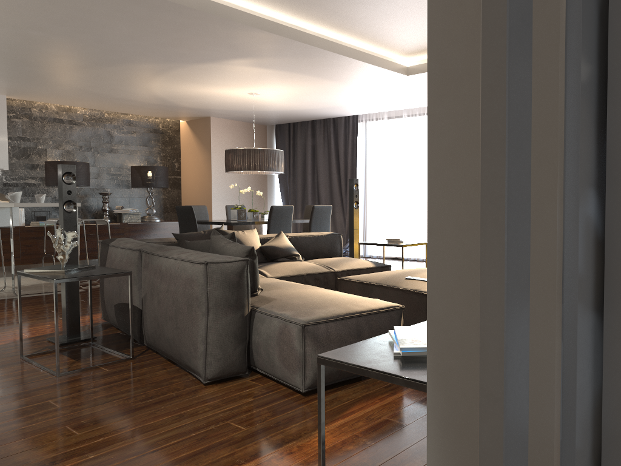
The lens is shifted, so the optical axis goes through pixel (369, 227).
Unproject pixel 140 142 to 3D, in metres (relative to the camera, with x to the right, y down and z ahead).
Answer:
(-3.99, -1.49, 9.31)

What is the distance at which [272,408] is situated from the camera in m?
2.57

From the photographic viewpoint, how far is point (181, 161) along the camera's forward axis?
9.90 meters

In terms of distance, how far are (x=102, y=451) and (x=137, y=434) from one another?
176 millimetres

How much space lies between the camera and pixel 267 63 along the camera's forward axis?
577 centimetres

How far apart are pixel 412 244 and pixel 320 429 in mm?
4137

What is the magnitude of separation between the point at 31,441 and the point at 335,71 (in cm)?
486

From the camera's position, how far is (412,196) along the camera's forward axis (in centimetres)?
915

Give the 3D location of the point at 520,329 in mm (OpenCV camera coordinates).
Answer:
(160, 108, 566)

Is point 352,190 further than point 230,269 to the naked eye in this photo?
Yes

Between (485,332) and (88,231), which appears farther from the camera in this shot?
(88,231)

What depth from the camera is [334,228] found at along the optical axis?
9901mm

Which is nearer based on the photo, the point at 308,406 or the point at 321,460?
the point at 321,460

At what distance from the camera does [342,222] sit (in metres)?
9.81

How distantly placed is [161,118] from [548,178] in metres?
9.96

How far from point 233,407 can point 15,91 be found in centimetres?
674

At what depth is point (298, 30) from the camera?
4991 millimetres

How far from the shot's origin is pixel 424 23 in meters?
5.06

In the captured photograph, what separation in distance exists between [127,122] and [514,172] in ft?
32.0

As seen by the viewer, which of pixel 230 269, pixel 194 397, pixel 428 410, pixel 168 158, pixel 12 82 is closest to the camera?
pixel 428 410

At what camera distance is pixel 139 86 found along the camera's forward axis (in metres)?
6.88

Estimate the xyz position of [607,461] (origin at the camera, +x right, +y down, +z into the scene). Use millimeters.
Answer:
(334, 327, 746)

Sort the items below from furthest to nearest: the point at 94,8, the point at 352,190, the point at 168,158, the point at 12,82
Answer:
the point at 168,158 > the point at 12,82 > the point at 352,190 > the point at 94,8
